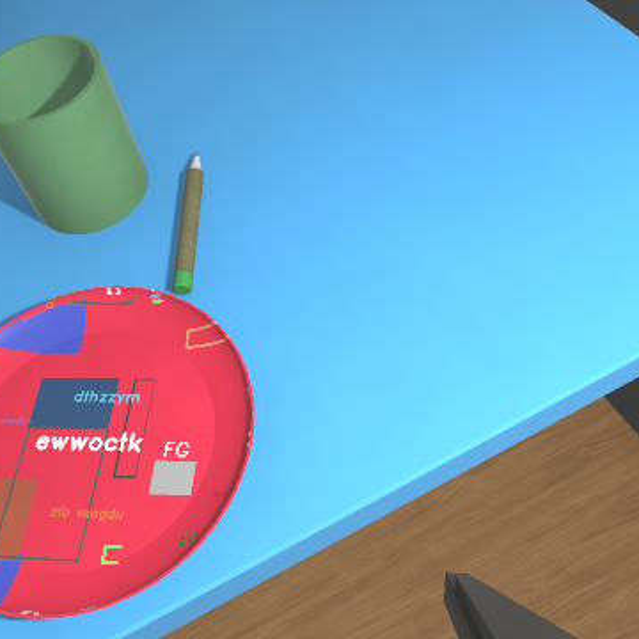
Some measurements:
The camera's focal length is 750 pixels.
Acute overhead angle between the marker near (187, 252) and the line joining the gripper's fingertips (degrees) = 88 deg
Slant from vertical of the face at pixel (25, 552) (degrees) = 90 deg
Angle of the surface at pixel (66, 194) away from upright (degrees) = 0 deg
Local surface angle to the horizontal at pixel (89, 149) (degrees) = 90 deg
